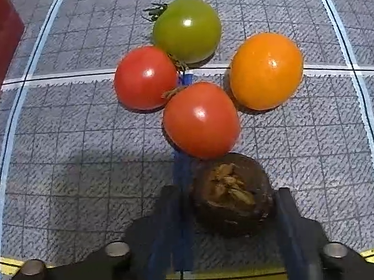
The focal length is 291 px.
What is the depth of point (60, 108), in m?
0.144
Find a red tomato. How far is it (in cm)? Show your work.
Pixel: (201, 119)
Endpoints: (165, 136), (235, 109)
Apparent span = sqrt((235 - 165)^2 + (136 - 109)^2) = 75 px
Physical span: about 3.2 cm
Depth = focal length * physical span / apparent span = 291 * 3.2 / 75 = 12.4 cm
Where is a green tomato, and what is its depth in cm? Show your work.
Pixel: (187, 29)
Endpoints: (150, 41), (221, 23)
Apparent span = sqrt((221 - 150)^2 + (41 - 23)^2) = 73 px
Physical span: about 3.7 cm
Depth = focal length * physical span / apparent span = 291 * 3.7 / 73 = 14.7 cm
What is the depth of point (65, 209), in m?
0.119
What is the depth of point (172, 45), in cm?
13.7
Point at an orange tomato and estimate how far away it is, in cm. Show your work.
Pixel: (266, 71)
Endpoints: (266, 32), (266, 109)
Apparent span = 109 - 32 = 77 px
Physical span: about 3.7 cm
Depth = focal length * physical span / apparent span = 291 * 3.7 / 77 = 14.0 cm
